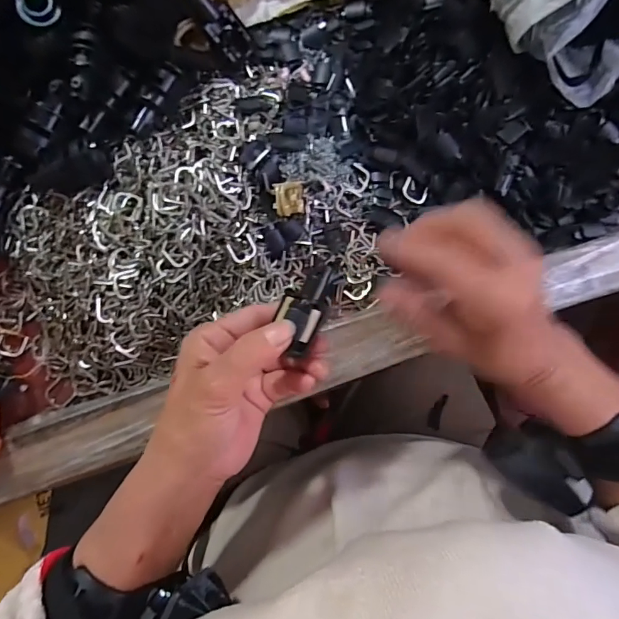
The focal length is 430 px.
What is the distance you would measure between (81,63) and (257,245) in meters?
0.154

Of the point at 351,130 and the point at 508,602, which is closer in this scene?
the point at 508,602

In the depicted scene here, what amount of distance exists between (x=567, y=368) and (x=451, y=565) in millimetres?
133

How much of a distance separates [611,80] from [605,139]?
0.045 metres

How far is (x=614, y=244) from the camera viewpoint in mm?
318

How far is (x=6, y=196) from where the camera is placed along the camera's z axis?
11.86 inches

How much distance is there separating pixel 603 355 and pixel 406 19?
0.440 metres

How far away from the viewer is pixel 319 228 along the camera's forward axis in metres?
0.323

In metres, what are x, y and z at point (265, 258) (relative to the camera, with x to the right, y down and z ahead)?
(-0.032, -0.036, 0.313)

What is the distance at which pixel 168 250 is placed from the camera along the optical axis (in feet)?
0.943

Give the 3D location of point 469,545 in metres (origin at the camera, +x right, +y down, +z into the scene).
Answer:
(0.067, 0.099, 0.182)

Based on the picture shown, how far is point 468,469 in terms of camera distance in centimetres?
31.7

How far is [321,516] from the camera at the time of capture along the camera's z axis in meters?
0.293

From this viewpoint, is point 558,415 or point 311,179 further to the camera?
point 311,179

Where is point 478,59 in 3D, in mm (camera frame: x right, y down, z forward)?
(118, -174, 305)

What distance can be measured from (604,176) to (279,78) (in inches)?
10.05

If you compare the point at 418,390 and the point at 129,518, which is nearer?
the point at 129,518

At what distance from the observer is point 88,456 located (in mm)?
291

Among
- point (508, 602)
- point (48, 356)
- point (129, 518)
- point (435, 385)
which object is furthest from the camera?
point (435, 385)

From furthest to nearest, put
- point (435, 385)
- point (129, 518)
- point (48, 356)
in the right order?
point (435, 385) → point (48, 356) → point (129, 518)

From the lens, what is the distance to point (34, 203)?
0.305 m

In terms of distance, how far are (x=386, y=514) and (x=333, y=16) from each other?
0.361 metres

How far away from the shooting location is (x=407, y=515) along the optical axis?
279 mm
